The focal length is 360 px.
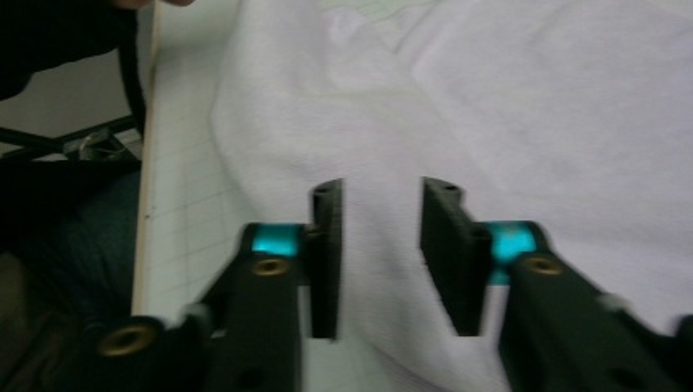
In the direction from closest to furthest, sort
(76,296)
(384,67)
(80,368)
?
1. (80,368)
2. (384,67)
3. (76,296)

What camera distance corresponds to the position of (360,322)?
16.6 centimetres

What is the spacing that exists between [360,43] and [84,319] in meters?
0.340

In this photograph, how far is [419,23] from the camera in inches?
12.96

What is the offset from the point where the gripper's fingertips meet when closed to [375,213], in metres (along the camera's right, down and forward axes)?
(0.007, 0.003, 0.087)

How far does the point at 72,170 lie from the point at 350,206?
12.12 inches

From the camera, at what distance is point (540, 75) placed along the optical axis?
10.02 inches

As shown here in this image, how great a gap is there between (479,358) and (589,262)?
0.241 ft

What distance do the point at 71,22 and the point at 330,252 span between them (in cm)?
34.9

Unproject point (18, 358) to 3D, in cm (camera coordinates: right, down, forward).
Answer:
(-23.8, 11.9, 25.8)

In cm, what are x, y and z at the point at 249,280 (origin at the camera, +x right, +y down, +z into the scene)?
(-1.8, 1.5, 6.4)

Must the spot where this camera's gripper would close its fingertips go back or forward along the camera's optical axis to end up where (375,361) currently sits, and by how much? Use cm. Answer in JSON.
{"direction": "forward", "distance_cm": 4.2}

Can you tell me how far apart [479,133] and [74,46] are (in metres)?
0.346

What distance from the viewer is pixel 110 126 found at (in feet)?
4.193

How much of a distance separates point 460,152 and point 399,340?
12.1cm

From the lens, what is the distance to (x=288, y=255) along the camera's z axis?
0.074 meters

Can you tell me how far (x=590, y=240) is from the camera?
0.573 ft

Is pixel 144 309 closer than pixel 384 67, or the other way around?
pixel 144 309

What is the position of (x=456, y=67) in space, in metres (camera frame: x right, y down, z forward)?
(0.087, -0.100, 0.277)

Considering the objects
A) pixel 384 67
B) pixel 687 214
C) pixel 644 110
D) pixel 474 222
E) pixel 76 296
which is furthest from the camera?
pixel 76 296

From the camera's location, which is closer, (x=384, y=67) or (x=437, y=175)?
(x=437, y=175)

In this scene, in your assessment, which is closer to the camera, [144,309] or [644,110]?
[144,309]

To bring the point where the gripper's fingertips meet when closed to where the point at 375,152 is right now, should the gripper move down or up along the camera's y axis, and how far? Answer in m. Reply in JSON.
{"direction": "up", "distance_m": 0.033}

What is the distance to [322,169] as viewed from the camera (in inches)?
8.25

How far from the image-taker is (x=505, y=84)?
25.6 centimetres

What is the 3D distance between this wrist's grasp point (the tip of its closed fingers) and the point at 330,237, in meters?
0.037

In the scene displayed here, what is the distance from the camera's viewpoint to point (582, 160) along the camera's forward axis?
204 millimetres
